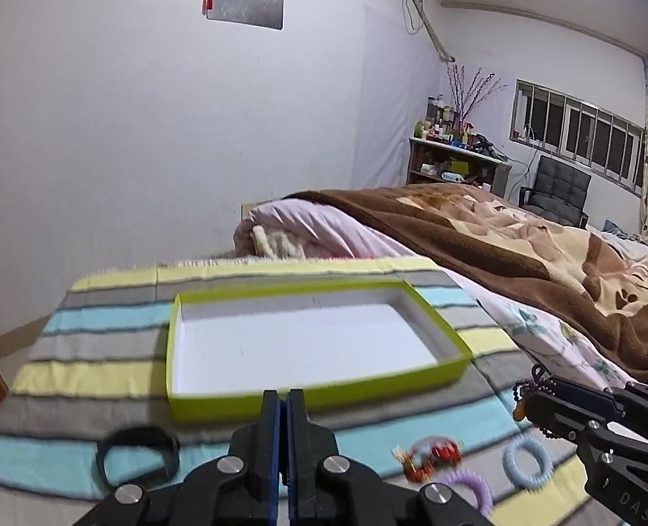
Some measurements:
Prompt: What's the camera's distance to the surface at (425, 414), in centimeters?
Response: 25.8 centimeters

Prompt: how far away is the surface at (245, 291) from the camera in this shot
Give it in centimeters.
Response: 35.2 centimeters

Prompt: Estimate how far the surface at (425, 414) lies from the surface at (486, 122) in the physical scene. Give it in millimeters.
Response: 2699 millimeters

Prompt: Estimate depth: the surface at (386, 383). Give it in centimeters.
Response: 25.9 centimeters

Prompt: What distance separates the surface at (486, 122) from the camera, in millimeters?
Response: 2268 millimeters

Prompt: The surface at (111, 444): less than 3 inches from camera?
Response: nope

